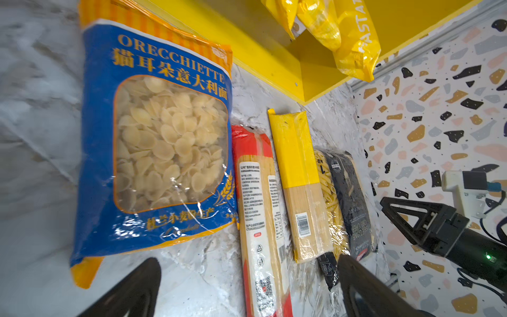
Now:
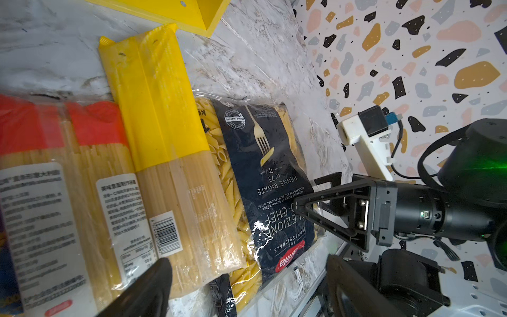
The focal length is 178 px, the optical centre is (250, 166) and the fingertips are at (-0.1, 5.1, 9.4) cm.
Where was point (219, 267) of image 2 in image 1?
[327, 248]
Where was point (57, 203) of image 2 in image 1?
[258, 183]
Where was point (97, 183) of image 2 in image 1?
[268, 177]
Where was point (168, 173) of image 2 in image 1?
[304, 191]
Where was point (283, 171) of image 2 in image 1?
[358, 201]
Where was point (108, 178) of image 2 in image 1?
[271, 175]
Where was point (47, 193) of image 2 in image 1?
[256, 176]
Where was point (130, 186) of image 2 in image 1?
[276, 183]
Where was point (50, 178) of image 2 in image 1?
[256, 169]
